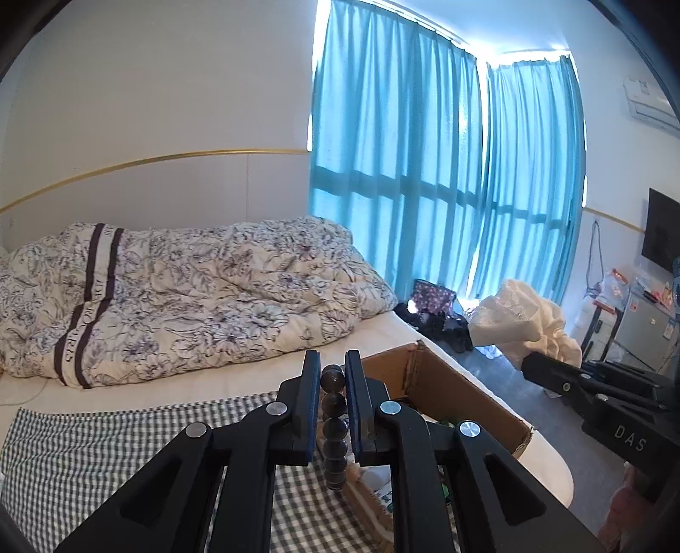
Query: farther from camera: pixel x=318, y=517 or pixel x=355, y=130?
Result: Pixel x=355, y=130 is deeper.
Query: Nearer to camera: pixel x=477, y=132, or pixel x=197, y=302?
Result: Pixel x=197, y=302, by the look of it.
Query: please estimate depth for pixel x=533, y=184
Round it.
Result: Somewhere near 1.5 m.
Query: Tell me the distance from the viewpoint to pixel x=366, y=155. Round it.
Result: 1.4 m, roughly.
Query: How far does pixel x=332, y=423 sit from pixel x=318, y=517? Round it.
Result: Best guess: 0.3 m.
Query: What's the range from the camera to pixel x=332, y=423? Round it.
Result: 0.1 m, roughly.
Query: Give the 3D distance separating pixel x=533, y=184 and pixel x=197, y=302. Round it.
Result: About 2.3 m.
